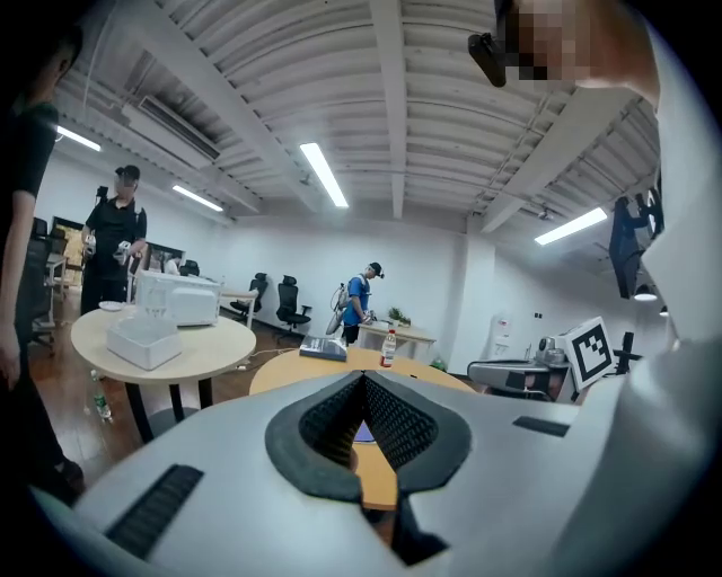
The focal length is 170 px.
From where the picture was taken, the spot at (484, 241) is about 2.65 m away.
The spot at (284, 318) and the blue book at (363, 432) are 2.87 m apart.
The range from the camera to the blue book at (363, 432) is 0.38 m.
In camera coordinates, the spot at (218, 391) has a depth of 1.15 m.
